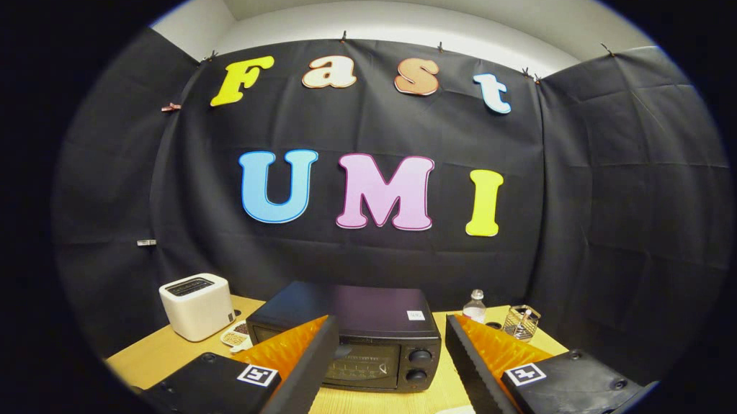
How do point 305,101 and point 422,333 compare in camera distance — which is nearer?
point 422,333

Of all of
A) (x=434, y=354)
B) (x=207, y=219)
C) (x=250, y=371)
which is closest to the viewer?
(x=250, y=371)

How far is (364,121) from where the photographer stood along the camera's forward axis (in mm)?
883

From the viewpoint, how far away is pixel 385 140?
889mm

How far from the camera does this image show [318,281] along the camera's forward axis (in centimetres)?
85.6

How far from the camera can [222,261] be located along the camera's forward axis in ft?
2.70

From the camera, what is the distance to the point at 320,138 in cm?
87.2

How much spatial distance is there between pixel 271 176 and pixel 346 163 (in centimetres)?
30.0

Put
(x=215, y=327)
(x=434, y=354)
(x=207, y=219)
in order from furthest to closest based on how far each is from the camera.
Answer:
(x=207, y=219), (x=215, y=327), (x=434, y=354)

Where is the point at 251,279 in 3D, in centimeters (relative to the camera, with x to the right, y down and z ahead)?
(-48.1, 32.1, 83.4)

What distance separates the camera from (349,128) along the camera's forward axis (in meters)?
0.88

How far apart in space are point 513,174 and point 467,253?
462 millimetres

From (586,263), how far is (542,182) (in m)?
0.50

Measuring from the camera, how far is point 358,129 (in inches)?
34.74

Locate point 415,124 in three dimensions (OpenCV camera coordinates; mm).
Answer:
(183, -391, 898)

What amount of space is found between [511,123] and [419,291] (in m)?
0.99

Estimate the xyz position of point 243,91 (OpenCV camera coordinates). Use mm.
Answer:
(-587, -613, 847)

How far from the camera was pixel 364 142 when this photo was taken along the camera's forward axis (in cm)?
88.4

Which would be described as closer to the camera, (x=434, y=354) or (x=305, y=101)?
(x=434, y=354)

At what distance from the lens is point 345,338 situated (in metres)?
0.30

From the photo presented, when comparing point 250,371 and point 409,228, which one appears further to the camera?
point 409,228

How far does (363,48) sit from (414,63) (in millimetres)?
261

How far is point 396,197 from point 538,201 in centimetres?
69.9
